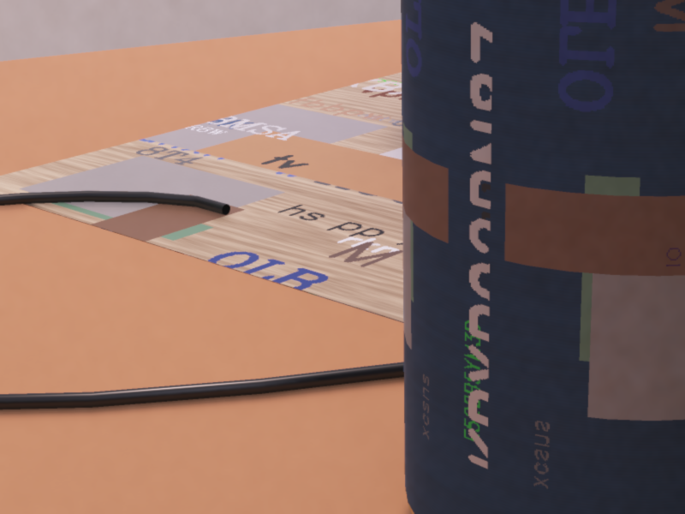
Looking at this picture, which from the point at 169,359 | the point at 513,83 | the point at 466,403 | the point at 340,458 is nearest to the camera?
the point at 513,83

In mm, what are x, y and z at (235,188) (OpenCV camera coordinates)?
(-33, -21, 472)

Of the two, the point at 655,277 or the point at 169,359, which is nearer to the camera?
the point at 655,277

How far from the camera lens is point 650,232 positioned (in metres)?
0.219

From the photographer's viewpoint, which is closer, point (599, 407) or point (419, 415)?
point (599, 407)

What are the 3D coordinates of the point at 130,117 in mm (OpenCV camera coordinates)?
(-78, -51, 562)

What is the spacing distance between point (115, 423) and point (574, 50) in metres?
0.142

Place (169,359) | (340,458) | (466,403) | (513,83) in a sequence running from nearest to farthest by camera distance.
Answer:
(513,83), (466,403), (340,458), (169,359)

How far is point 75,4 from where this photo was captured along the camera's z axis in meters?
4.301

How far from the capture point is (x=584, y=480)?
0.234 metres

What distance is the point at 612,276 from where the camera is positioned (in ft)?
0.728

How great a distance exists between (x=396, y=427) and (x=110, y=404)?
0.060 meters

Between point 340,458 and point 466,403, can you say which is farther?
point 340,458

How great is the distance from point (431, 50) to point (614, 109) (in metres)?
0.032

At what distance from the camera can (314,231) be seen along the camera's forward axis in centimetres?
43.0

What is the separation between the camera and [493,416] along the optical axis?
238 millimetres

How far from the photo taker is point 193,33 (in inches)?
181.85

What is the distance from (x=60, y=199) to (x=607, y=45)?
27.6 centimetres

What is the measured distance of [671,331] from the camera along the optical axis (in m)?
0.224

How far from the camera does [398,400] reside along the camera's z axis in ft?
1.056

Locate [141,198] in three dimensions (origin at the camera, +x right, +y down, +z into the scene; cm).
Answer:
(-6.0, -1.8, 45.8)

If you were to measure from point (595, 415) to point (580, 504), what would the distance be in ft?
0.050
